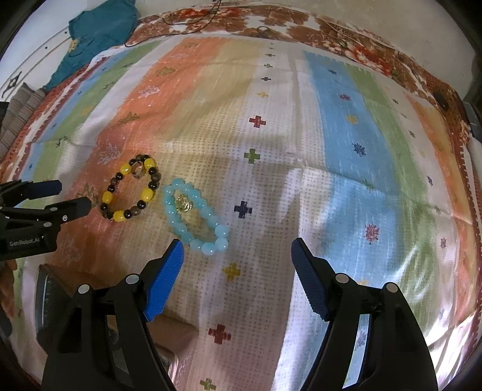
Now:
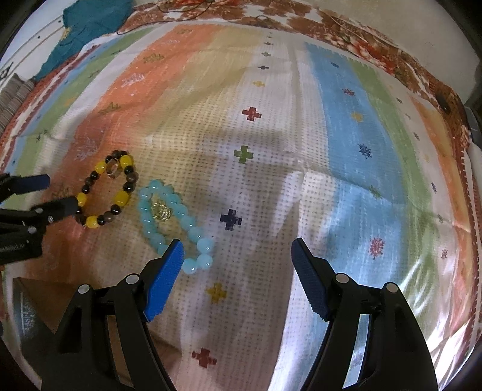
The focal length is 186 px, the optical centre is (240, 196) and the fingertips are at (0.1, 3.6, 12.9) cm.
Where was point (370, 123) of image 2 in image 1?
[364, 124]
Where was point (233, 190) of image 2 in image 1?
[244, 185]
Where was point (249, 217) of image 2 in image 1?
[258, 207]
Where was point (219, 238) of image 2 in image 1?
[233, 225]
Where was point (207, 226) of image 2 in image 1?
[223, 215]
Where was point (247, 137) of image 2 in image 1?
[254, 141]
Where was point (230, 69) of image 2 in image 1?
[236, 81]
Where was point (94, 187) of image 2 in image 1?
[119, 187]
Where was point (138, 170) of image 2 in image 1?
[160, 170]
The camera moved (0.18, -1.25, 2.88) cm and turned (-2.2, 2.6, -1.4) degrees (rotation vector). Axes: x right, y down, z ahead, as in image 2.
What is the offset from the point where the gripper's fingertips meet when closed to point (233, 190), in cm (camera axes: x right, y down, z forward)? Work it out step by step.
Same point in image 1: (244, 185)
Lens distortion: small
Without the rotation = (244, 185) rotated by (2.2, -2.6, 1.4) degrees = (236, 178)
Disparity in y = 178 - 190 = -12 px
Pixels from centre = 178 - 196 = -18 px
Depth = (focal length × move down - pixels from centre × move ahead) / disparity = (186 × (-1.25) - (-18) × 2.88) / (-12) = (-232.5 - (-51.84)) / (-12) = -180.66 / (-12) = 15.1 cm
Right of the camera = (x - centre x) × depth / focal length = (233 - 240) × 15.1 / 186 = -0.6 cm
Down from the camera = (y - centre y) × depth / focal length = (190 - 196) × 15.1 / 186 = -0.5 cm
Offset = (right, down, depth) - fingertips = (-0.6, -0.5, 15.1) - (0.1, 3.6, 12.9) = (-0.7, -4.1, 2.2) cm
Between the fingers? no
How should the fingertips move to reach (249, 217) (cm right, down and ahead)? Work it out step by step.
Same point in image 1: (258, 207)
Lens distortion: small
Without the rotation = (258, 207) rotated by (2.2, -2.6, 1.4) degrees = (249, 200)
Disparity in y = 200 - 217 = -17 px
Pixels from centre = 200 - 196 = 4 px
Depth = (focal length × move down - pixels from centre × move ahead) / disparity = (186 × (-1.25) - 4 × 2.88) / (-17) = (-232.5 - 11.52) / (-17) = -244.02 / (-17) = 14.4 cm
Right of the camera = (x - centre x) × depth / focal length = (249 - 240) × 14.4 / 186 = 0.7 cm
Down from the camera = (y - centre y) × depth / focal length = (217 - 196) × 14.4 / 186 = 1.6 cm
Offset = (right, down, depth) - fingertips = (0.7, 1.6, 14.4) - (0.1, 3.6, 12.9) = (0.6, -2.0, 1.5) cm
Between the fingers? no
